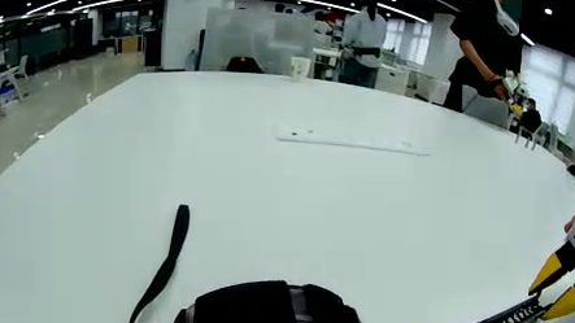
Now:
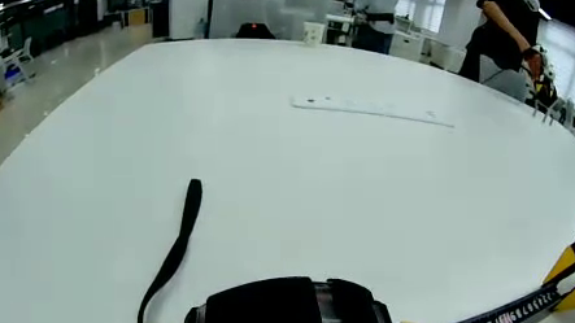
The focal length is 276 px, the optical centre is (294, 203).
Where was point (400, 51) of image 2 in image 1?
[386, 84]
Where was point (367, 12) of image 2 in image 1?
[354, 46]
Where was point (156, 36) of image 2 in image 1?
[148, 66]
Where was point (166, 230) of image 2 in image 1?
[155, 250]
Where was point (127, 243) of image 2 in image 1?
[118, 260]
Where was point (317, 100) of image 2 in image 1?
[300, 133]
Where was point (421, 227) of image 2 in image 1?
[399, 250]
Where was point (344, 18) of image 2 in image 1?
[331, 52]
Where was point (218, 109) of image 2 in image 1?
[207, 140]
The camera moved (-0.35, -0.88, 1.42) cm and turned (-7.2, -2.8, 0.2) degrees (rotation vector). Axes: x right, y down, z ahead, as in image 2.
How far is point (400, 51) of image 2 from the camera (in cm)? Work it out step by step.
In image 1: (386, 84)
Lens distortion: too large to triangulate
Depth ≈ 302.3 cm
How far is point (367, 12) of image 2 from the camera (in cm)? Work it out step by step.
In image 1: (354, 46)
Lens distortion: too large to triangulate
Depth ≈ 218.2 cm
